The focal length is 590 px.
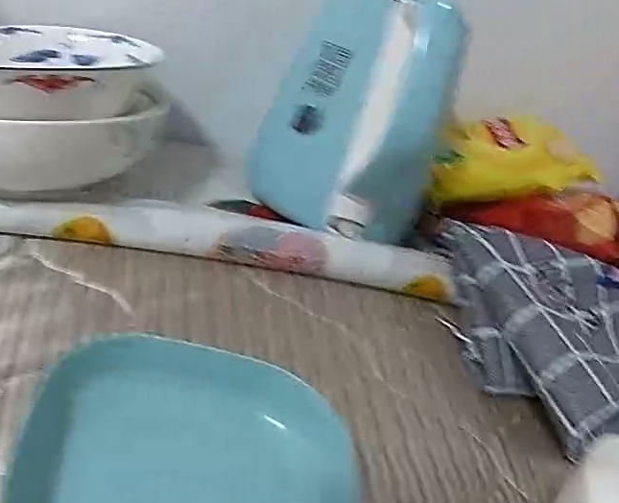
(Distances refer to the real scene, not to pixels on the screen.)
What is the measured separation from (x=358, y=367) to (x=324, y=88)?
0.655 feet

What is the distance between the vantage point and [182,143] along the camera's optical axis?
0.543 m

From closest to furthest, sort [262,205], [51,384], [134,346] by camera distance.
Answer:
[51,384], [134,346], [262,205]

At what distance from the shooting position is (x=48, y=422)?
0.221m

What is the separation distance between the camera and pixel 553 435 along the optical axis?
38.2 cm

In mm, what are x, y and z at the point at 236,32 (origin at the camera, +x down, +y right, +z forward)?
(-202, -58, 508)

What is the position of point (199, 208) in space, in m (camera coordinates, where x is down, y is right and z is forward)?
(-0.031, -0.075, 0.409)

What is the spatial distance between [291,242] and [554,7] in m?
0.400

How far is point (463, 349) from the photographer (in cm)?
42.0

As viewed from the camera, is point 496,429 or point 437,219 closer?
point 496,429

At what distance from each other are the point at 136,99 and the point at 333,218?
6.59 inches

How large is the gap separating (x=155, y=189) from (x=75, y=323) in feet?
0.560

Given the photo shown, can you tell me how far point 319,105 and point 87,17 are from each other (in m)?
0.221

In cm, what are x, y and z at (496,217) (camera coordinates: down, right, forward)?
(-3.8, 17.2, 53.1)

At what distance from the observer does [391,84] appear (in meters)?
0.386

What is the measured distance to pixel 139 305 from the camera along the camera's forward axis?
1.117ft

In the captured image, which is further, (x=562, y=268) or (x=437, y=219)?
(x=437, y=219)

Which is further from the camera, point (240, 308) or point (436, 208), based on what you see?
point (436, 208)

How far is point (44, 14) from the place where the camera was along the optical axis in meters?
0.451

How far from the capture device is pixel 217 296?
1.216ft

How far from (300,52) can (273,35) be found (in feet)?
0.291

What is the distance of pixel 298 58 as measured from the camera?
1.455 ft

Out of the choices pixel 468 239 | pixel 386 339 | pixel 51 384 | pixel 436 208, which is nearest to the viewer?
pixel 51 384
